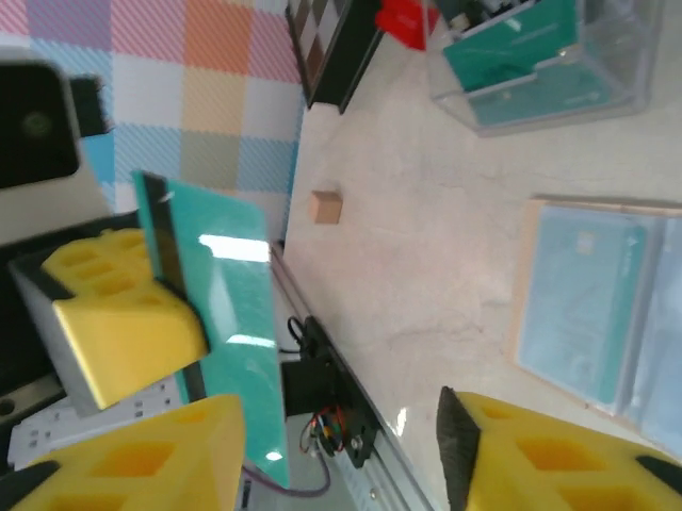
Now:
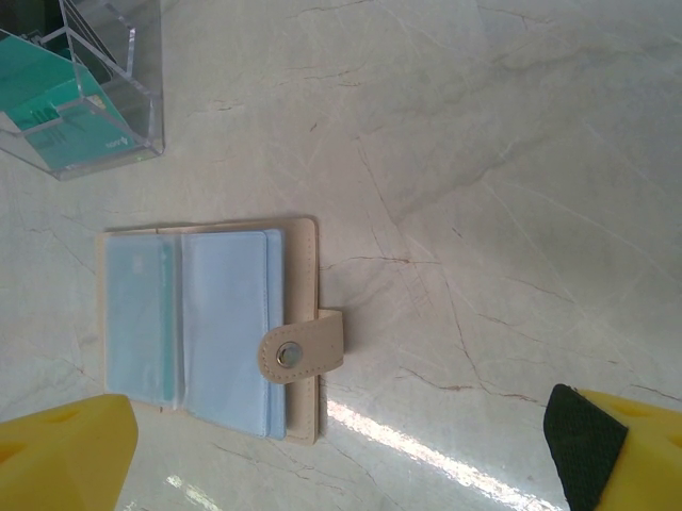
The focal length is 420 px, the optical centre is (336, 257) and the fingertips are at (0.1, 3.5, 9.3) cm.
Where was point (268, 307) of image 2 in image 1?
out of view
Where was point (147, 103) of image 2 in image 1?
[640, 43]
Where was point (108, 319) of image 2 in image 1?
[531, 292]
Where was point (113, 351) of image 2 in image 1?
[532, 327]
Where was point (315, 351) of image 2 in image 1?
out of view
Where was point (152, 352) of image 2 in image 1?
[592, 344]
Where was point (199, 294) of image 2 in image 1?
[680, 297]
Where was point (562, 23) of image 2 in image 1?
out of view
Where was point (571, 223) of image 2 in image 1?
out of view
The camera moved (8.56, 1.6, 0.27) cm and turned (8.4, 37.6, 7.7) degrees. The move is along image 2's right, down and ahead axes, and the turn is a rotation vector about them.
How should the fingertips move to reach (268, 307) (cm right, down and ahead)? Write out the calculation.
Match in image 1: out of view, so can't triangulate
Depth ≈ 19.3 cm
Right of the camera = (x − centre x) × depth / focal length = (268 − 336) × 19.3 / 420 = -3.1 cm
Down from the camera = (y − centre y) × depth / focal length = (307 − 257) × 19.3 / 420 = 2.3 cm
From the fingertips = (right, down, depth) − fingertips = (-3.1, 2.3, 19.3) − (0.1, 3.5, 9.3) = (-3.2, -1.2, 10.0) cm
Between the fingers? no
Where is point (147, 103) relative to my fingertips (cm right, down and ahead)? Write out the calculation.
Match in image 1: (640, 43)
Lens distortion: small
Corrected for the turn = (640, 43) rotated by (-8.4, -37.6, -7.7) degrees = (298, 132)
Disparity in x = 298 − 147 = 151 px
Pixels from centre = 298 − 336 = -38 px
Depth = (focal length × move right − pixels from centre × move ahead) / disparity = (420 × 8.56 − (-38) × 0.27) / 151 = (3595.2 − (-10.26)) / 151 = 3605.46 / 151 = 23.9 cm
Right of the camera = (x − centre x) × depth / focal length = (147 − 336) × 23.9 / 420 = -10.8 cm
Down from the camera = (y − centre y) × depth / focal length = (103 − 257) × 23.9 / 420 = -8.8 cm
From the fingertips = (right, down, depth) − fingertips = (-10.8, -8.8, 23.9) − (0.1, 3.5, 9.3) = (-10.9, -12.3, 14.6) cm
Between the fingers? no
